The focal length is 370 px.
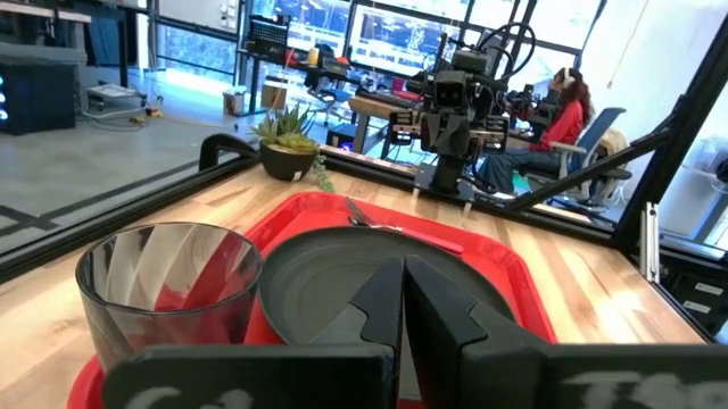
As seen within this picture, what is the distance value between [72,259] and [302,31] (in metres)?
4.21

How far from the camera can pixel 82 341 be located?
27.7 centimetres

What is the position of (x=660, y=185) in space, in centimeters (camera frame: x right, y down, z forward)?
(53.0, -4.1, 66.0)

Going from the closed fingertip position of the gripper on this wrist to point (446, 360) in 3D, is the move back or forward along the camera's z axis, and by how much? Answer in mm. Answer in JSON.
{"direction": "back", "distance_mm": 43}

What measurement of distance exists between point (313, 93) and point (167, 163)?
1750 millimetres

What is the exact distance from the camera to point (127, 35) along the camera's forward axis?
391.9cm

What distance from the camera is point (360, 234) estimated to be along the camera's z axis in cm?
45.5

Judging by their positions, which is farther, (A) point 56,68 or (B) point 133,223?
(A) point 56,68

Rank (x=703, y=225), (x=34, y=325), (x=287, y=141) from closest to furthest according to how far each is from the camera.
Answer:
(x=34, y=325), (x=287, y=141), (x=703, y=225)

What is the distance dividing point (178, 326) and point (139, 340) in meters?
0.02

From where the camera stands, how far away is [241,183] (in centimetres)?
61.0

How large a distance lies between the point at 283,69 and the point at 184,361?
4493 mm

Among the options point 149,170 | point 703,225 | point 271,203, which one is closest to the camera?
point 271,203

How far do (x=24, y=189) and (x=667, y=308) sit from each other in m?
2.90

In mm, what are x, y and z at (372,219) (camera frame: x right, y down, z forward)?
(7, 18, 578)

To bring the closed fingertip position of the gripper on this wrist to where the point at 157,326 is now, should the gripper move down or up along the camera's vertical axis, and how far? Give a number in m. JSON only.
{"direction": "down", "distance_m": 0.035}

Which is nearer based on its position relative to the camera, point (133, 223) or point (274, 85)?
point (133, 223)

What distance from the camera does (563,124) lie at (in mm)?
2597

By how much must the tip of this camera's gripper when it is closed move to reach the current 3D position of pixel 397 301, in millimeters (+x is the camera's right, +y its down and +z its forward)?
(-4, 0, -34)

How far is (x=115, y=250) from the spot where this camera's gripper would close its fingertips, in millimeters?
186

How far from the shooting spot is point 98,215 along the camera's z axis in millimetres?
407

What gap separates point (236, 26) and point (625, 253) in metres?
4.51

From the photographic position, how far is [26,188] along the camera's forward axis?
6.974 feet

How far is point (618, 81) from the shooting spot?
361.9 centimetres

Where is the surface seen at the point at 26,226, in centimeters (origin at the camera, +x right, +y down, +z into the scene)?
(-169.8, 9.1, 181.5)

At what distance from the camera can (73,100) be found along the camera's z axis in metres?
3.01

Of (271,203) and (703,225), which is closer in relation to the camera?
(271,203)
